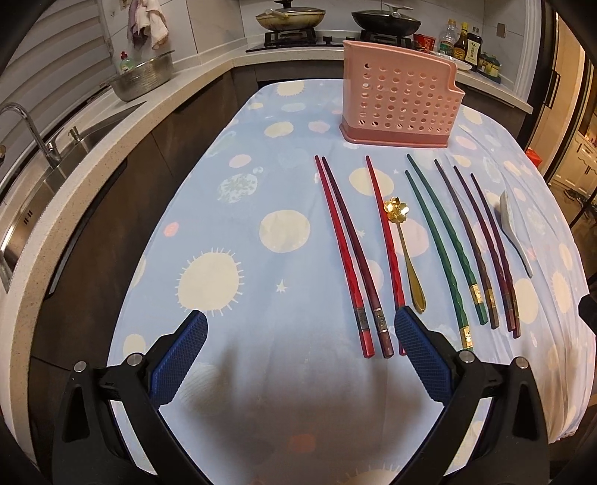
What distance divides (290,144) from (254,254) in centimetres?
18.0

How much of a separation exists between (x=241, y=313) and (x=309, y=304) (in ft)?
0.184

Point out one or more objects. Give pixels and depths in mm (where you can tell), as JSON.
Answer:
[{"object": "pink perforated utensil holder", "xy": [401, 98], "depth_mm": 238}, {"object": "sink", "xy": [45, 179]}, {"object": "white ceramic spoon", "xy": [513, 228]}, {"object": "gold flower spoon", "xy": [405, 250], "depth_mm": 201}]

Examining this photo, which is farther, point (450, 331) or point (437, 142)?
point (437, 142)

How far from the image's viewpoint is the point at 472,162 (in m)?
0.279

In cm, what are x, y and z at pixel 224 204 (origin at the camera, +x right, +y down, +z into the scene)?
(-8.4, -4.2, 24.7)

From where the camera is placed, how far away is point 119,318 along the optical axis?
6.93 inches

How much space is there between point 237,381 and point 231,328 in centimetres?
4.4

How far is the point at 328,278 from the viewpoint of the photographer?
0.627ft

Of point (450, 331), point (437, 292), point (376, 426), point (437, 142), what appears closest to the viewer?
point (376, 426)

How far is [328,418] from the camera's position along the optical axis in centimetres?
12.7

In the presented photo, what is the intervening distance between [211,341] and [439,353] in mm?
162

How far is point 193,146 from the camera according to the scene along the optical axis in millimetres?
575

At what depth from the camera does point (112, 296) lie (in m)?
0.335

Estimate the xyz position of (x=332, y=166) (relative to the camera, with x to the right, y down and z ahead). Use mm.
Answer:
(42, -94, 273)

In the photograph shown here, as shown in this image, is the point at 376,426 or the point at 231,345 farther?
the point at 231,345

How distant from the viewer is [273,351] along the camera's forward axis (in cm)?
15.9

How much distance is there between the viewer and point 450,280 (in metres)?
0.175
